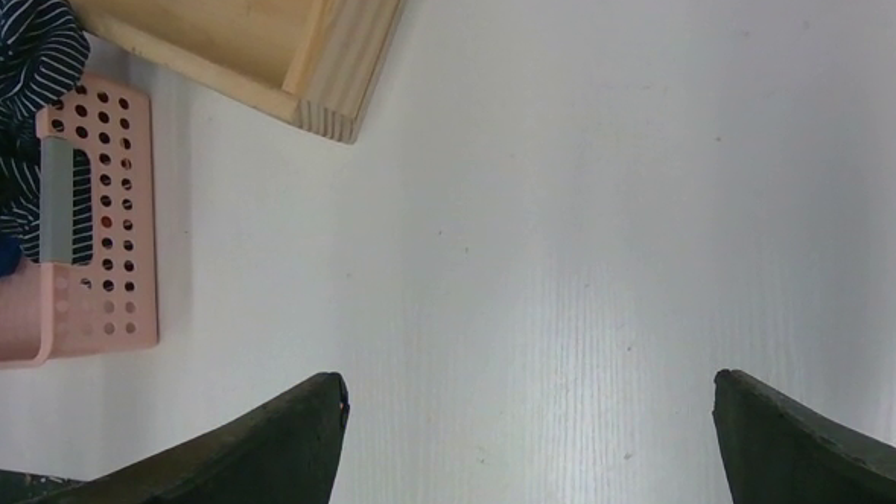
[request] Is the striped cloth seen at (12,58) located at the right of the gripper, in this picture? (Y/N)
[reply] N
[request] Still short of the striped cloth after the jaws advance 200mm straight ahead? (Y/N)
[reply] Y
